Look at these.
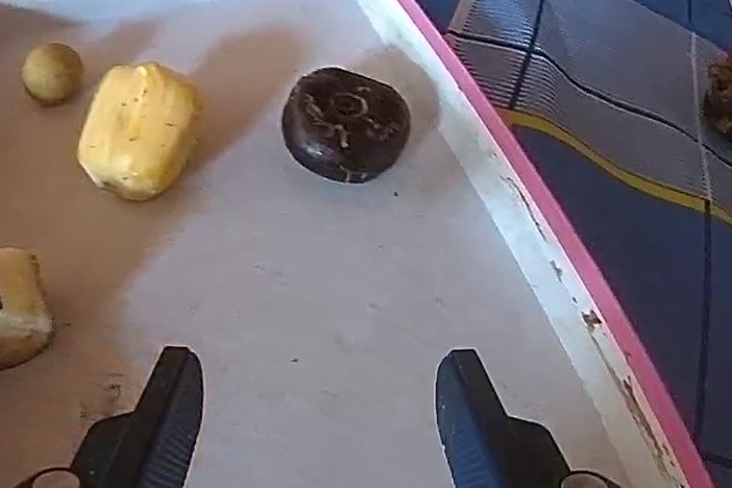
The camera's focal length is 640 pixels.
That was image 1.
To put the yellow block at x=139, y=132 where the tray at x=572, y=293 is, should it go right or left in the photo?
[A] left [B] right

B

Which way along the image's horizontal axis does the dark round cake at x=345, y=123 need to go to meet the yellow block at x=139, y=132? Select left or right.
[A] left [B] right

A

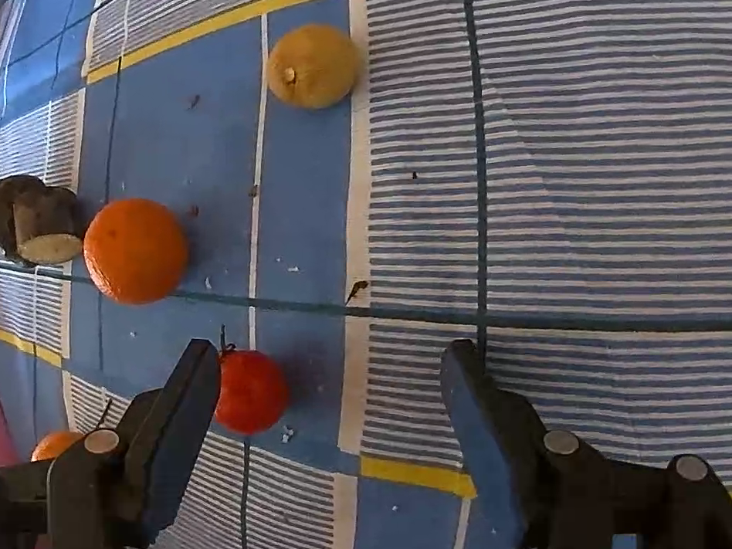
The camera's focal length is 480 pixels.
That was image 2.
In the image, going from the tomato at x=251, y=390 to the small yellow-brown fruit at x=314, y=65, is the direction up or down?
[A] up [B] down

A

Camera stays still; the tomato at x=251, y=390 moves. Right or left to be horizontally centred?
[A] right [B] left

A

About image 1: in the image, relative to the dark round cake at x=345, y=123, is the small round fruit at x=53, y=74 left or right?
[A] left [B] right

A

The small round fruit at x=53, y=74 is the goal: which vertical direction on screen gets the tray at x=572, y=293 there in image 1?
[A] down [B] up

B

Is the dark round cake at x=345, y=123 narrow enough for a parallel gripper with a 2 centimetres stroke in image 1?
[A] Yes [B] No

B

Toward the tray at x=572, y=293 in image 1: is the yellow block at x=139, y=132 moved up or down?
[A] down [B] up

A

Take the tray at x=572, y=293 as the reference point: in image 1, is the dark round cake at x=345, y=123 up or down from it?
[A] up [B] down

A

